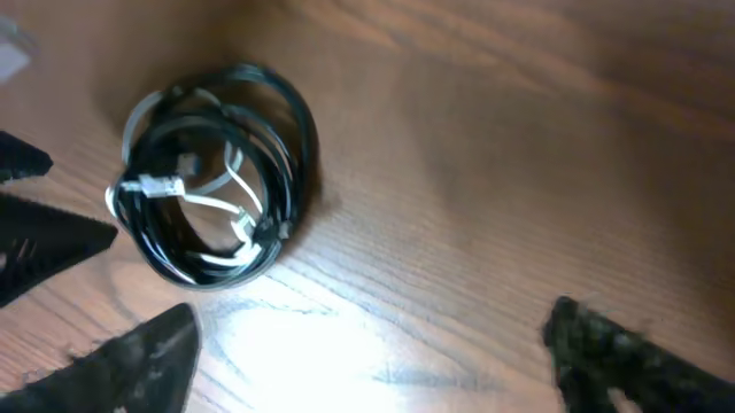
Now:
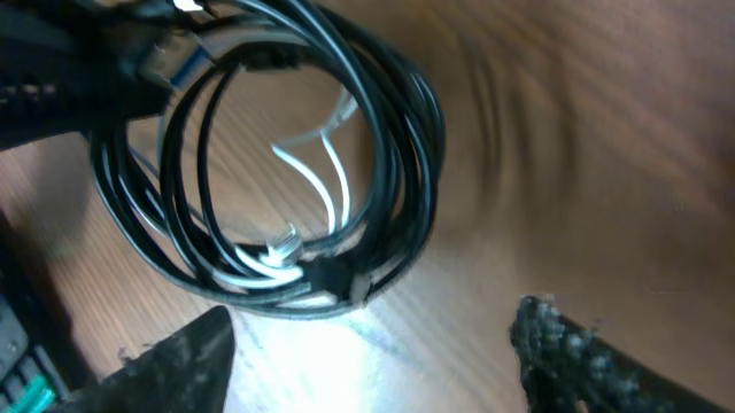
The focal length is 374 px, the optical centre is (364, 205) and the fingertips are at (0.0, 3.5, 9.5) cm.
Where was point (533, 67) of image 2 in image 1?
[348, 6]
